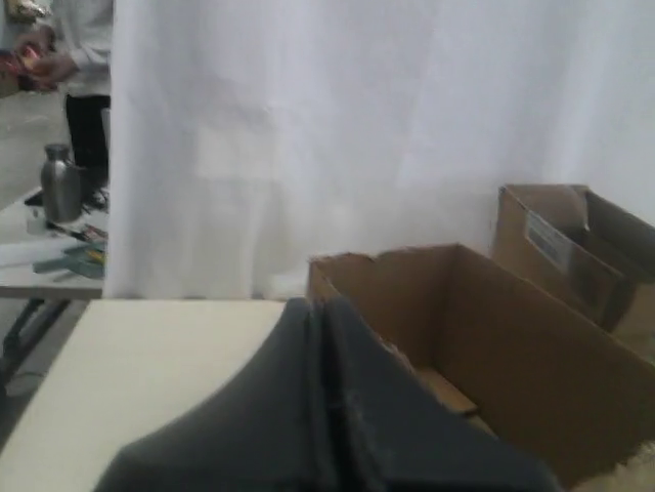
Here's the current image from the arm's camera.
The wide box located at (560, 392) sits 47.8 cm from the camera.
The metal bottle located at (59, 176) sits 105.2 cm from the camera.
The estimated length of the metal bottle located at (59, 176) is 16.6 cm.
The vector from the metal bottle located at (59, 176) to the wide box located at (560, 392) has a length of 99.3 cm.
